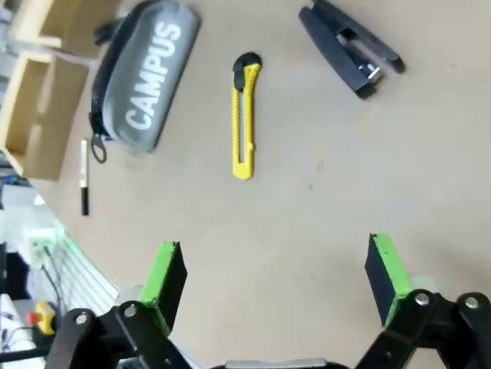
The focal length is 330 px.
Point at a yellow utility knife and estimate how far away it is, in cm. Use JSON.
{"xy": [247, 114], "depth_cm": 36.2}
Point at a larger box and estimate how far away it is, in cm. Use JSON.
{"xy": [43, 114], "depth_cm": 52.6}
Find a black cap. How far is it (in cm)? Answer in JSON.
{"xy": [85, 202], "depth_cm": 52.0}
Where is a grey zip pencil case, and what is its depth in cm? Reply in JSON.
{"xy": [141, 74], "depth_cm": 42.3}
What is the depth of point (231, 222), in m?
0.364
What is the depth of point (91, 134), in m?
0.543
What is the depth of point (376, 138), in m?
0.294
